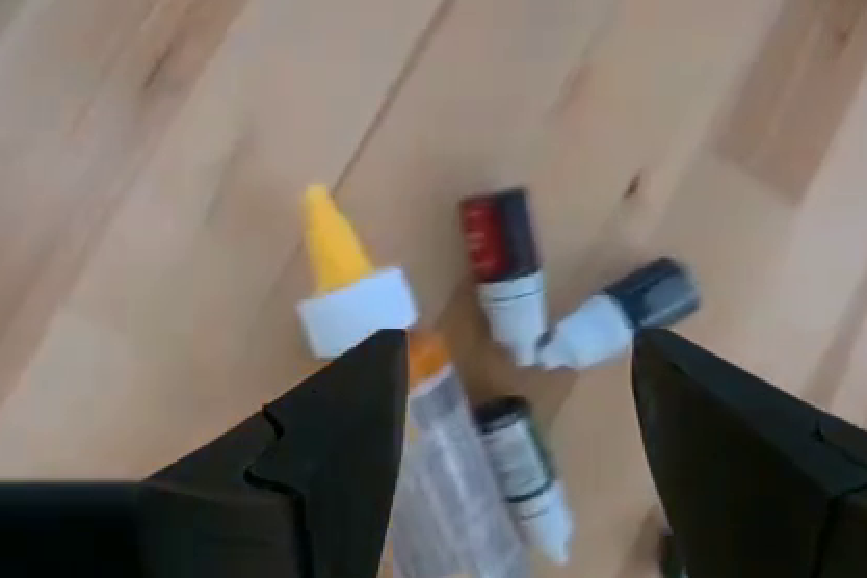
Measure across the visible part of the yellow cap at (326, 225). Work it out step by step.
Physical size ~ 2.6 cm
Edges: (313, 185), (347, 285)
Size in pixels = sqrt((347 - 313)**2 + (285 - 185)**2) = 106 px
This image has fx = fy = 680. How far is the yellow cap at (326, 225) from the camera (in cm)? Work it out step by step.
Distance from the camera = focal length * physical size / size in pixels = 680 * 2.6 / 106 = 16.7 cm
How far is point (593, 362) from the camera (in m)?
0.19
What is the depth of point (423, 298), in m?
0.19
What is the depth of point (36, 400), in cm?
16.6
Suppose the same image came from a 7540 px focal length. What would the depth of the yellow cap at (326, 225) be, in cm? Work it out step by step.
Distance from the camera = focal length * physical size / size in pixels = 7540 * 2.6 / 106 = 184.9 cm
